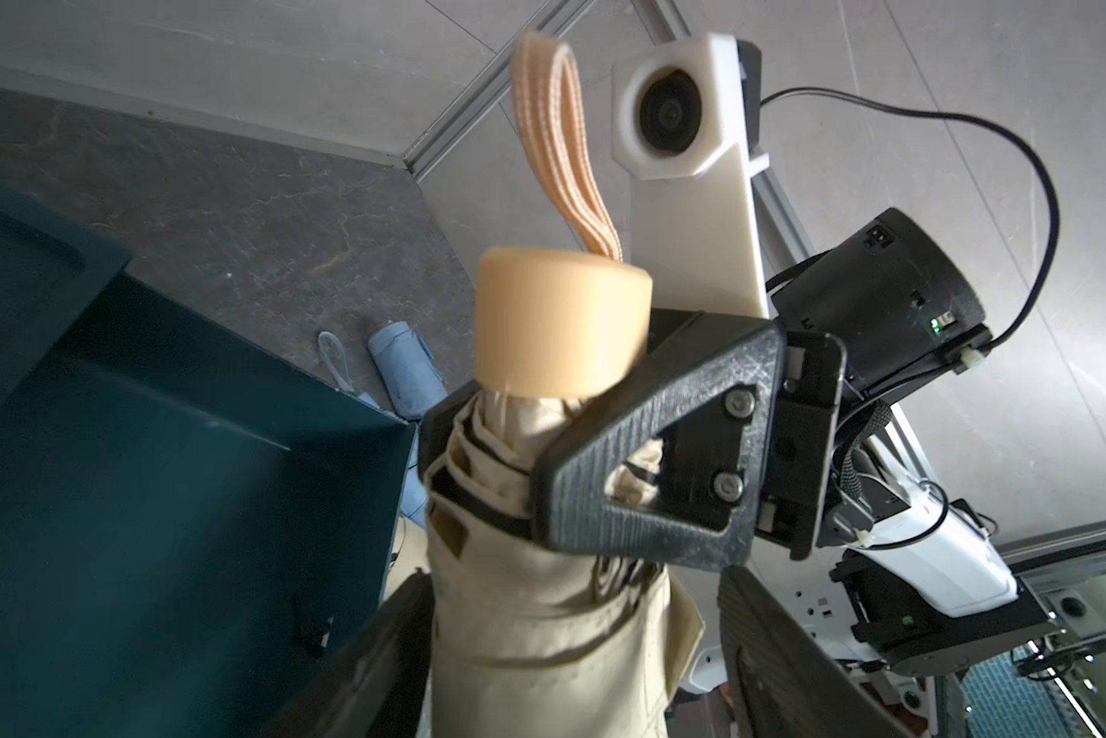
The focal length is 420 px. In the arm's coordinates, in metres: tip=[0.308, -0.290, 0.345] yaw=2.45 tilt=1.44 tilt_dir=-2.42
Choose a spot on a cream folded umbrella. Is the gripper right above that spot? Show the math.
Cream folded umbrella: pixel (549, 638)
Spot straight below the gripper: (577, 597)
Offset right in the picture ≈ -0.017 m
Offset up in the picture ≈ -0.014 m
Picture right, in the arm's axes = (cos(yaw), sin(yaw)) = (cos(2.45), sin(2.45)) = (-0.770, 0.638)
Picture up, in the arm's axes = (-sin(yaw), cos(yaw)) = (-0.638, -0.770)
Move = offset right × picture right + offset up × picture up = -0.017 × (-0.770, 0.638) + (-0.014) × (-0.638, -0.770) = (0.022, 0.000) m
Goal = tip + move = (0.308, -0.290) + (0.022, 0.000) = (0.330, -0.290) m
Length of the move = √(0.022² + 0.000²) = 0.022 m
Lined up (within 0.02 m)? 0.022 ≥ 0.02, so no
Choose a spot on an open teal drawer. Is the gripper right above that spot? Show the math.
Open teal drawer: pixel (172, 520)
Spot straight below the gripper: (577, 597)
Offset right in the picture ≈ -0.063 m
Offset up in the picture ≈ 0.057 m
Picture right, in the arm's axes = (cos(yaw), sin(yaw)) = (cos(2.45), sin(2.45)) = (-0.770, 0.638)
Picture up, in the arm's axes = (-sin(yaw), cos(yaw)) = (-0.638, -0.770)
Move = offset right × picture right + offset up × picture up = -0.063 × (-0.770, 0.638) + 0.057 × (-0.638, -0.770) = (0.012, -0.084) m
Goal = tip + move = (0.308, -0.290) + (0.012, -0.084) = (0.320, -0.374) m
Length of the move = √(0.012² + (-0.084)²) = 0.085 m
Lined up (within 0.02 m)? 0.085 ≥ 0.02, so no
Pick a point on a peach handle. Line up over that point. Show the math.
Peach handle: pixel (560, 326)
Spot straight below the gripper: (577, 597)
Offset right in the picture ≈ -0.047 m
Offset up in the picture ≈ 0.016 m
Picture right, in the arm's axes = (cos(yaw), sin(yaw)) = (cos(2.45), sin(2.45)) = (-0.770, 0.638)
Picture up, in the arm's axes = (-sin(yaw), cos(yaw)) = (-0.638, -0.770)
Move = offset right × picture right + offset up × picture up = -0.047 × (-0.770, 0.638) + 0.016 × (-0.638, -0.770) = (0.026, -0.042) m
Goal = tip + move = (0.308, -0.290) + (0.026, -0.042) = (0.334, -0.332) m
Length of the move = √(0.026² + (-0.042)²) = 0.049 m
Lined up before moving (within 0.02 m)? 0.049 ≥ 0.02, so no
